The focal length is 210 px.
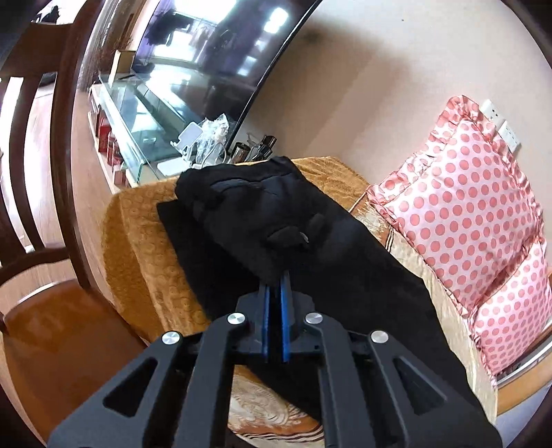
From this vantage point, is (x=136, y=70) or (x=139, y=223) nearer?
(x=139, y=223)

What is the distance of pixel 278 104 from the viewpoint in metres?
0.685

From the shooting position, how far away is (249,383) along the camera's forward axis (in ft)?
0.379

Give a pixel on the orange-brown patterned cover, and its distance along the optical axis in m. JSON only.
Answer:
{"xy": [138, 248], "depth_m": 0.146}

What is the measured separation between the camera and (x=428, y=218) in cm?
41.4

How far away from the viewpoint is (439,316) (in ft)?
0.999

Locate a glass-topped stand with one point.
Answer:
(138,117)

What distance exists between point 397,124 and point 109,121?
51.59 inches

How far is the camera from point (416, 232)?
43.9cm

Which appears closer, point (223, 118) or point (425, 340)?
point (425, 340)

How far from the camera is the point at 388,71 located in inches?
17.57

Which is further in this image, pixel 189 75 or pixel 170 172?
pixel 189 75

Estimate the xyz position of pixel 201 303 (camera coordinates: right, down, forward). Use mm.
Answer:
(-49, 52, 129)

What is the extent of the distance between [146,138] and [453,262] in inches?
42.87

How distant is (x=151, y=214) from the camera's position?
0.522 ft

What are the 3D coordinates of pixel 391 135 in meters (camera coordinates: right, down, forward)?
(0.343, -0.267, 0.523)

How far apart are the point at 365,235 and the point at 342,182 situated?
9.32 inches

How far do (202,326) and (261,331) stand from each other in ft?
0.251

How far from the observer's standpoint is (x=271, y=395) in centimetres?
11.3
